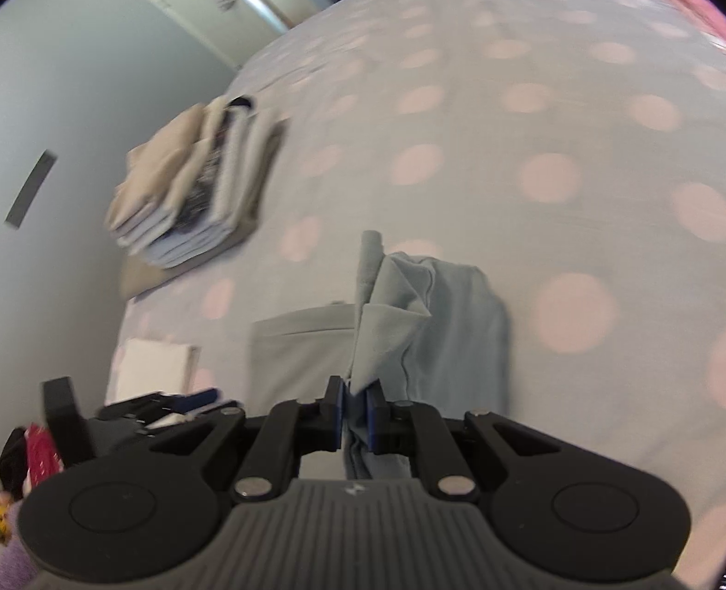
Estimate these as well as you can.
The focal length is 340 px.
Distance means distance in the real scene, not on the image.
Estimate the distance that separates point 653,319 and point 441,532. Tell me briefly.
Looks like 279 millimetres.
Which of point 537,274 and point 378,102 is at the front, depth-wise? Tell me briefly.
Should be point 537,274.
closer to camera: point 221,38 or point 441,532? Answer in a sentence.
That's point 441,532.
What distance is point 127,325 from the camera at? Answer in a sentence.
That's 764 millimetres.
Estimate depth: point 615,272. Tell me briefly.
Somewhere near 240 millimetres.
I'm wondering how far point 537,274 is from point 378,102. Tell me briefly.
Close to 410 millimetres.
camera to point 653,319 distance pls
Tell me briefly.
Looks like 208 millimetres.
